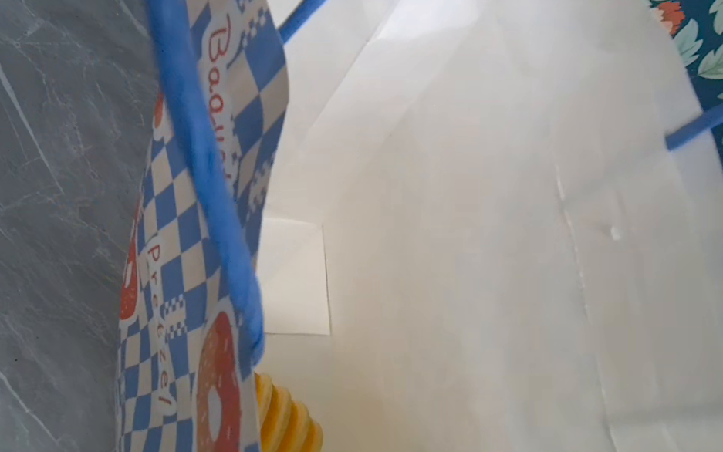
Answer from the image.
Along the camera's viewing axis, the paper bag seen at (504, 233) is 9.8 inches out.
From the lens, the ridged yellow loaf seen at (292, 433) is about 12.0 inches away.
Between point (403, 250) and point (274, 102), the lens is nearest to point (274, 102).
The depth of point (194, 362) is 4.5 inches.
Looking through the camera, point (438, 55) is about 11.2 inches away.
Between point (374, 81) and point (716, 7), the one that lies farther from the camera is point (716, 7).
